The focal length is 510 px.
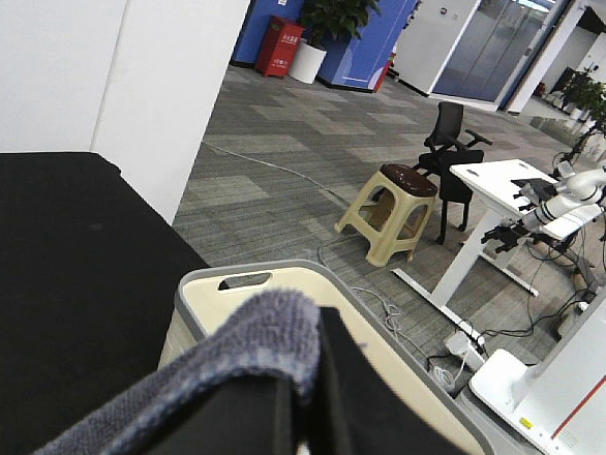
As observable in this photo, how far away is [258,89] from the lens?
4.937 metres

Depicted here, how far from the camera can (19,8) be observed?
3.020 ft

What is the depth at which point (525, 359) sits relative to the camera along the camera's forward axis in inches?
104.71

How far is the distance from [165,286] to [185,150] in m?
0.733

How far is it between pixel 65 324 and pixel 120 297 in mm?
104

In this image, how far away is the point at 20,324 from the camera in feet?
2.321

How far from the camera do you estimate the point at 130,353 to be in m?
0.744

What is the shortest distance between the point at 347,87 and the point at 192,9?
5280 millimetres

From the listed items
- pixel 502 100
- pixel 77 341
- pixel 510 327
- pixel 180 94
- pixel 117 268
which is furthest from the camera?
pixel 502 100

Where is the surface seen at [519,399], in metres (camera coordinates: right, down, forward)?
(0.699, 0.555, 1.684)

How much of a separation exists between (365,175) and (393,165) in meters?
1.050

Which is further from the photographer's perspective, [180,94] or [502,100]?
[502,100]

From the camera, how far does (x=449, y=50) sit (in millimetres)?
6879

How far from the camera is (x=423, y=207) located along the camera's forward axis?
117.00 inches

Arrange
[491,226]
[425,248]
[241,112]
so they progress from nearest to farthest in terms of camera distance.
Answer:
[491,226], [425,248], [241,112]

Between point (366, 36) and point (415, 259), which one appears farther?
point (366, 36)

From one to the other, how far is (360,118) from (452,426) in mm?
5083

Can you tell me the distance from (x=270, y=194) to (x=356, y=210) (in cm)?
53.6

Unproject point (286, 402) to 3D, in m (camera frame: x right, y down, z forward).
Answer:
(-0.002, 0.027, 0.079)

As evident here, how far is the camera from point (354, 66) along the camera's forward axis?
6170mm

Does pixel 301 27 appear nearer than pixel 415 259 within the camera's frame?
No

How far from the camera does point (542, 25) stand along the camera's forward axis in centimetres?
677.4

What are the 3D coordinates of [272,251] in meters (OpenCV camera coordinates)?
(-0.154, 0.122, 2.577)
